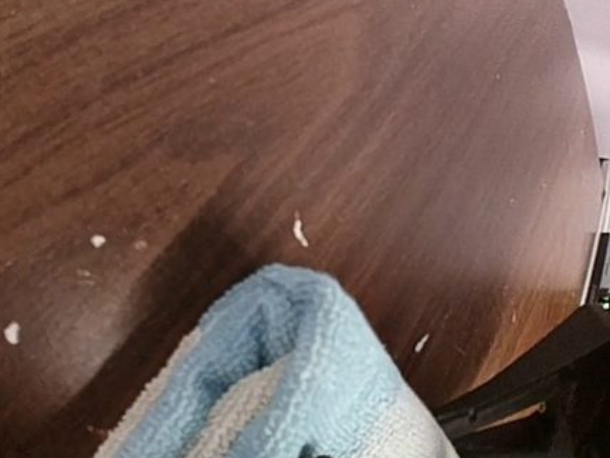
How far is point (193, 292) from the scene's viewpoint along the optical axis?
0.297 ft

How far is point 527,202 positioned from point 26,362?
23.5cm

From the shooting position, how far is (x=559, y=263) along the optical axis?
0.951 ft

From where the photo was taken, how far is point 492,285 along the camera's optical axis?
0.650 feet

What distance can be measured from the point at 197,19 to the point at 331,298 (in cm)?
6.2

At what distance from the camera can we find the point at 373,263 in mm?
133

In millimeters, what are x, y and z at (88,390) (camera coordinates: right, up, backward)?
(-38, -28, -74)

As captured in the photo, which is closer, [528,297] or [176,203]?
[176,203]

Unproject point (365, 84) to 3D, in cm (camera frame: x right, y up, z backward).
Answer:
(1.7, 4.1, -13.0)

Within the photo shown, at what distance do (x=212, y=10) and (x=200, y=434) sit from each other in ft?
0.272

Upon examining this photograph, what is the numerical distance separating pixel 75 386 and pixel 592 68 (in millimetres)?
514

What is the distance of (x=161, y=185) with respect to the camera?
0.085m

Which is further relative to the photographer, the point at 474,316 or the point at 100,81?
the point at 474,316

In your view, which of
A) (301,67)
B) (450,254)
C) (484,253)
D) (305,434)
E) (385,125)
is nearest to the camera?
(305,434)

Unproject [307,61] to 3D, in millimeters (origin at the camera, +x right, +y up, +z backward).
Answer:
(1, 41, -113)

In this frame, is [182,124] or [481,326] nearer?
[182,124]

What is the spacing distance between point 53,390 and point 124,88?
0.054 m

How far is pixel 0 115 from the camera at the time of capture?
6.3cm

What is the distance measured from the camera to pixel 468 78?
182mm

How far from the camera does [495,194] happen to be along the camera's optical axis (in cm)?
19.9

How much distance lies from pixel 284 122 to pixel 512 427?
5.21 inches

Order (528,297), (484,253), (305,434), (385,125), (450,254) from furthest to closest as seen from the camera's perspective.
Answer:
(528,297) → (484,253) → (450,254) → (385,125) → (305,434)

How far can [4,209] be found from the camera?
6.4 cm
